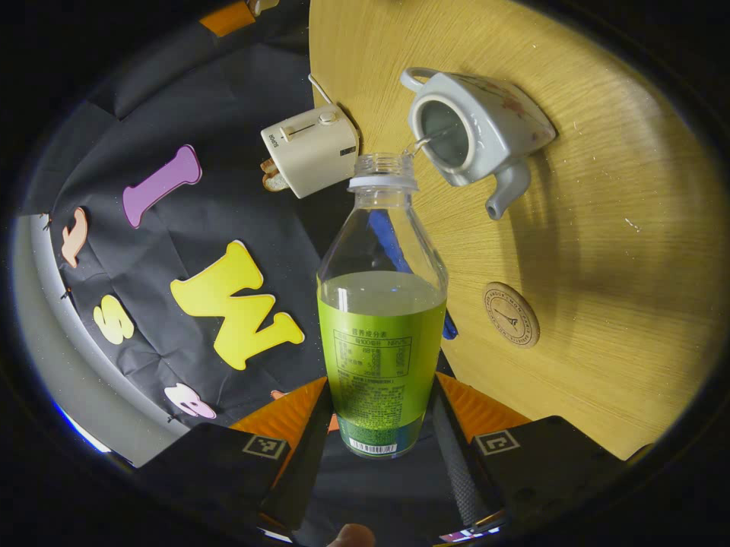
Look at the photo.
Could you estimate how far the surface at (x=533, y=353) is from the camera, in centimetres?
23 centimetres
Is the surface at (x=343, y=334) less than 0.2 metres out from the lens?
yes
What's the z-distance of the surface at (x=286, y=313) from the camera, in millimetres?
571 millimetres
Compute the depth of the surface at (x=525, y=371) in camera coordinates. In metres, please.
0.26 metres
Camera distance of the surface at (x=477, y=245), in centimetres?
25 centimetres
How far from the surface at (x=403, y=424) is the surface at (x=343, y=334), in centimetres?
7 centimetres
